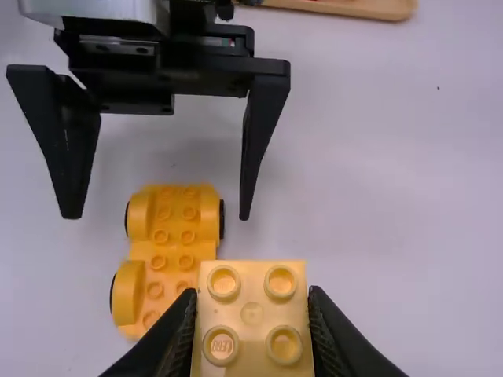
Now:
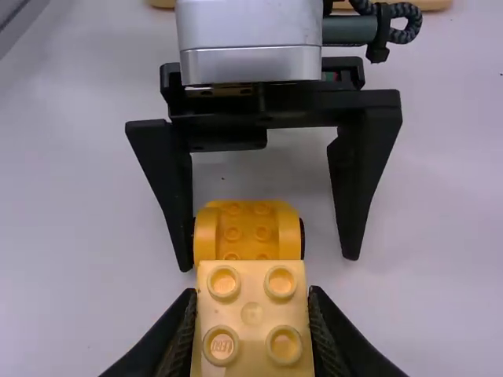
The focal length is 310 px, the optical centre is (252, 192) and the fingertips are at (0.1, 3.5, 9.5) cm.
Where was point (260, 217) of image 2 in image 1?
[187, 199]
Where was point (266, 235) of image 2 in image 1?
[190, 214]
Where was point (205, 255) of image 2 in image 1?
[137, 232]
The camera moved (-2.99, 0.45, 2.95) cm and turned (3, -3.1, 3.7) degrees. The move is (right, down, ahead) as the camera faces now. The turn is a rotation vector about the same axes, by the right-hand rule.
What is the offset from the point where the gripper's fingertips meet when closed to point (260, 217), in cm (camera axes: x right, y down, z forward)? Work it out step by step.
Same point in image 1: (187, 199)
Lens distortion: small
Corrected for the turn = (187, 199) rotated by (-3, 3.1, -3.7) degrees = (205, 219)
Disparity in x = 205 - 260 = -55 px
Pixels from centre = 205 - 252 = -47 px
Depth = (focal length * move right - pixels from centre * move ahead) / disparity = (310 * (-2.99) - (-47) * 2.95) / (-55) = (-926.9 - (-138.65)) / (-55) = -788.25 / (-55) = 14.3 cm
Right of the camera = (x - centre x) * depth / focal length = (260 - 252) * 14.3 / 310 = 0.4 cm
Down from the camera = (y - centre y) * depth / focal length = (217 - 192) * 14.3 / 310 = 1.2 cm
From the fingertips = (right, down, depth) - fingertips = (0.4, 1.2, 14.3) - (0.1, 3.5, 9.5) = (0.3, -2.3, 4.8) cm
Between the fingers? no
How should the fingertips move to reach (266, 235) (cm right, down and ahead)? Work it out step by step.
Same point in image 1: (190, 214)
Lens distortion: small
Corrected for the turn = (190, 214) rotated by (-3, 3.1, -3.7) degrees = (209, 234)
Disparity in x = 209 - 266 = -57 px
Pixels from centre = 209 - 252 = -43 px
Depth = (focal length * move right - pixels from centre * move ahead) / disparity = (310 * (-2.99) - (-43) * 2.95) / (-57) = (-926.9 - (-126.85)) / (-57) = -800.05 / (-57) = 14.0 cm
Right of the camera = (x - centre x) * depth / focal length = (266 - 252) * 14.0 / 310 = 0.6 cm
Down from the camera = (y - centre y) * depth / focal length = (235 - 192) * 14.0 / 310 = 1.9 cm
From the fingertips = (right, down, depth) - fingertips = (0.6, 1.9, 14.0) - (0.1, 3.5, 9.5) = (0.5, -1.6, 4.5) cm
Between the fingers? no
